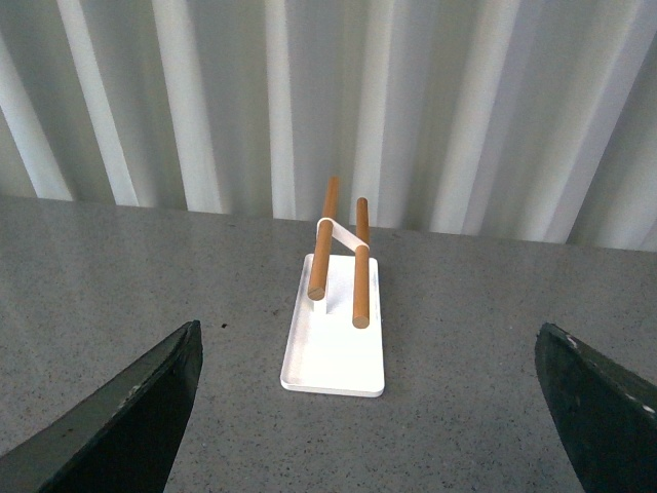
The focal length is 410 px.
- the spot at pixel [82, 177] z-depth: 76.6 centimeters
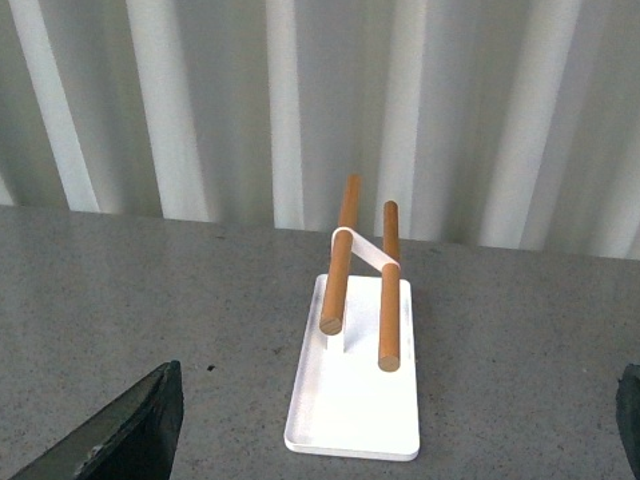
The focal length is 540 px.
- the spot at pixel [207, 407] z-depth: 44.9 centimeters
